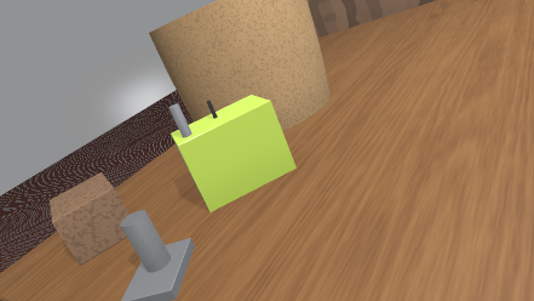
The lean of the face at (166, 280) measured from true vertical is 89°.
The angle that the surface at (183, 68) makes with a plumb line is 2°.
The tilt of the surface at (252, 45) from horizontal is 88°.
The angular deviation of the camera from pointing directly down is 70°.
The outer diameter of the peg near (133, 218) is 2.2 cm.
